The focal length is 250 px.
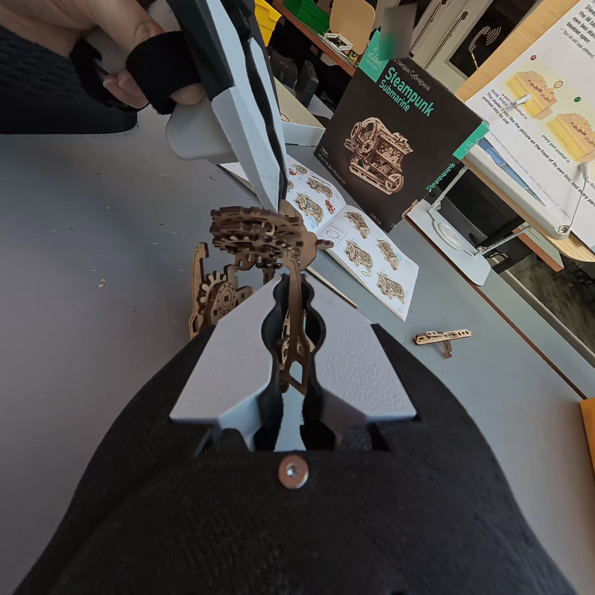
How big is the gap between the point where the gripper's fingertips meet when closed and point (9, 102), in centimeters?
25.1

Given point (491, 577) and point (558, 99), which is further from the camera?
point (558, 99)

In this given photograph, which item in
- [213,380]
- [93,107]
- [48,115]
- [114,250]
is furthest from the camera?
[93,107]

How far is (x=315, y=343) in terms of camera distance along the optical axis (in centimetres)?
10.8

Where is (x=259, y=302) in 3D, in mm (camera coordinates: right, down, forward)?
(-16, 2, 108)

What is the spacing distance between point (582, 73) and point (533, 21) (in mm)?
103

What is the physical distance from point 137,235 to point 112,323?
0.252 feet

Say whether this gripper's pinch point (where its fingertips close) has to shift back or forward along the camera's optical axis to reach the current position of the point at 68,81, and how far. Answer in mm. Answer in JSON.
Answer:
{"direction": "forward", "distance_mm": 68}

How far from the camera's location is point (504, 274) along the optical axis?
127.42 inches

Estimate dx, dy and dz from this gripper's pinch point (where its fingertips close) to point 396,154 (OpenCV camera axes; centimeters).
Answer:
(14.1, -18.9, 19.9)

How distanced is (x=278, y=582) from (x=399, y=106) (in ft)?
1.442

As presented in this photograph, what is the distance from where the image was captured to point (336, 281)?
0.920 ft

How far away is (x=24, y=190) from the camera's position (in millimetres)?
173

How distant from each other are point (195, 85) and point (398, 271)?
1.021 ft

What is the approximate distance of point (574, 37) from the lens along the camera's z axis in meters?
0.337

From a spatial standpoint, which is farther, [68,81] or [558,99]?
[558,99]

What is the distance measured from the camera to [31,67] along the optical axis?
0.209 meters

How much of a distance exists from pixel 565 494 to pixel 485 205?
1.305 m

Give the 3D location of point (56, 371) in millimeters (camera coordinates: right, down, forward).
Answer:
(-125, 38, 129)

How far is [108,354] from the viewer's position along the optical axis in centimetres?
14.4

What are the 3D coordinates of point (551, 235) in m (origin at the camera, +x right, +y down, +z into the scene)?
(0.379, -0.093, 0.372)

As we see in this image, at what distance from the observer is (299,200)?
0.307m

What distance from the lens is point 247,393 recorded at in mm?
69

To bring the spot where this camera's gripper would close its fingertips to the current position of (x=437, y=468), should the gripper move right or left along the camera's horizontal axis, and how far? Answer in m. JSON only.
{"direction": "right", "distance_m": 0.032}

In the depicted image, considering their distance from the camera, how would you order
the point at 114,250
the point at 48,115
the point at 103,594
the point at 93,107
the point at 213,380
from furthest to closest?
the point at 93,107 → the point at 48,115 → the point at 114,250 → the point at 213,380 → the point at 103,594

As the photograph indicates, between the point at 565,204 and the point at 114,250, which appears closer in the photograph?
the point at 114,250

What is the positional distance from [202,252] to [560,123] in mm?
523
